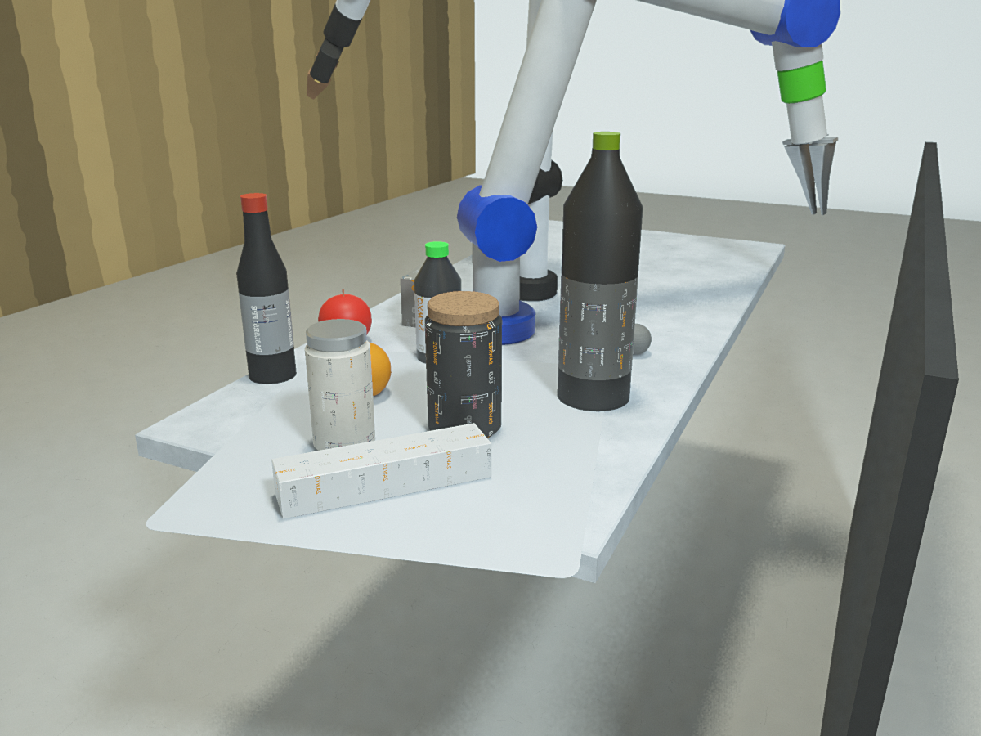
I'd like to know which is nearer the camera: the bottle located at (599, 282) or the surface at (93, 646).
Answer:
The bottle located at (599, 282)
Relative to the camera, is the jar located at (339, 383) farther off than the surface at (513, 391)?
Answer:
Nope
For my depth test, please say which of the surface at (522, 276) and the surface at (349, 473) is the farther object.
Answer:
The surface at (522, 276)
